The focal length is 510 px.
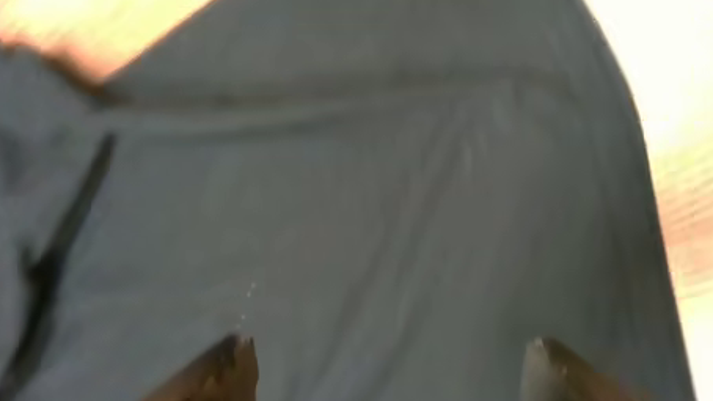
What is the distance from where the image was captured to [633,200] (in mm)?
246

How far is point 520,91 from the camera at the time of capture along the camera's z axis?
26.3cm

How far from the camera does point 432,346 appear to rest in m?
0.296

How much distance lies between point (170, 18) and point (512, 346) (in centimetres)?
30.4

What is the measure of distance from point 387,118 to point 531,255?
0.111 meters

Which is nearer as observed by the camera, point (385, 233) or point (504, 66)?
point (504, 66)

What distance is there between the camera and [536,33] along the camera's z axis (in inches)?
10.10

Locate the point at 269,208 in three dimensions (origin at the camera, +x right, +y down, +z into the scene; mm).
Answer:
(-55, 5, 332)

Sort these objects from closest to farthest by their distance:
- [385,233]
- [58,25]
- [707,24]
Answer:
[707,24], [385,233], [58,25]

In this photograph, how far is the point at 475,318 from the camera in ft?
0.934

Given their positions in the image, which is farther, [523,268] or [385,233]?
[385,233]

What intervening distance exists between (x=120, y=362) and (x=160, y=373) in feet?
0.129

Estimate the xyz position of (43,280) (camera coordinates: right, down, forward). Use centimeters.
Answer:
(-24.9, 6.3, 42.4)

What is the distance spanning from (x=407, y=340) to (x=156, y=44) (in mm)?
261

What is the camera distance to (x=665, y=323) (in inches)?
9.66

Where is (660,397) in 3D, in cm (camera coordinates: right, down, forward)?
(15.3, 9.9, 25.0)

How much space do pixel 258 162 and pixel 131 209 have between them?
115 millimetres

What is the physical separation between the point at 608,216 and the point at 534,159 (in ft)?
0.152

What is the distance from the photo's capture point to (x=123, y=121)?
375 millimetres

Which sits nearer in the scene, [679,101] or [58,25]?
[679,101]

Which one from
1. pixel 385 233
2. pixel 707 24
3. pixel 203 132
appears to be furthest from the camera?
pixel 203 132

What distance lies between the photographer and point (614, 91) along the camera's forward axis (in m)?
0.244

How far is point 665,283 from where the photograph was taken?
24.4 centimetres
